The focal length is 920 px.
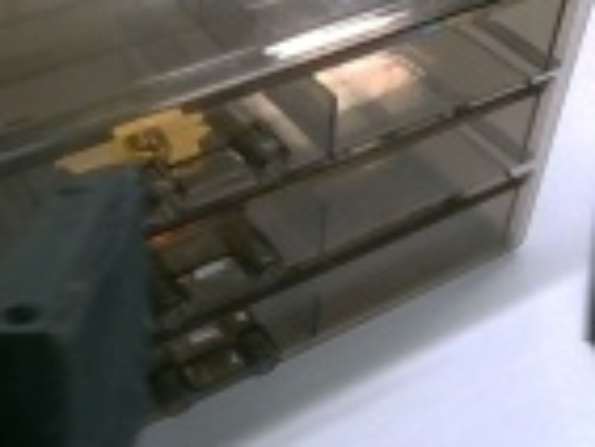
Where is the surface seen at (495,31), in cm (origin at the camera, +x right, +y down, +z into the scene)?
(5.1, -4.9, 23.4)

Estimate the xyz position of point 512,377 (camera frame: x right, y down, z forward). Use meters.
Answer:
(0.062, 0.044, 0.268)

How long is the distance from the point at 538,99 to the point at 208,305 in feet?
0.358

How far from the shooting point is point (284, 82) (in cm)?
19.7

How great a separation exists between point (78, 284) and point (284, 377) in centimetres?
19.0

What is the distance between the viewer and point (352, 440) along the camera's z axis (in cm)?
25.0

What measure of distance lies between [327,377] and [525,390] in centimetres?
5.7

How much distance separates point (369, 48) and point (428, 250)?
3.38 inches

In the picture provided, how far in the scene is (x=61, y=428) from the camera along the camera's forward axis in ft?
0.244

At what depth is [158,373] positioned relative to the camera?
23.5cm

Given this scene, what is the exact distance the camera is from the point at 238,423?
253mm

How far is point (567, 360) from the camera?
0.898 ft

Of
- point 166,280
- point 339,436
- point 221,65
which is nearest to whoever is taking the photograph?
point 221,65

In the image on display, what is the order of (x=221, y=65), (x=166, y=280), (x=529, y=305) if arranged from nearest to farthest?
1. (x=221, y=65)
2. (x=166, y=280)
3. (x=529, y=305)

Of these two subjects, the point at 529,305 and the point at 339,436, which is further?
the point at 529,305

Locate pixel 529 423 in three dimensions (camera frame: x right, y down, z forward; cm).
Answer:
(6.4, 5.5, 25.8)

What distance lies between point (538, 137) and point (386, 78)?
69 mm

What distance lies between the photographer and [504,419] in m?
0.258

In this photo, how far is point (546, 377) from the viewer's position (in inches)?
10.60

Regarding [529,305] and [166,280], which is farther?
[529,305]

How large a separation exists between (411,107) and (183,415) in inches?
4.07

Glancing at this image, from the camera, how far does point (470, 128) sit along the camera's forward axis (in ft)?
0.819
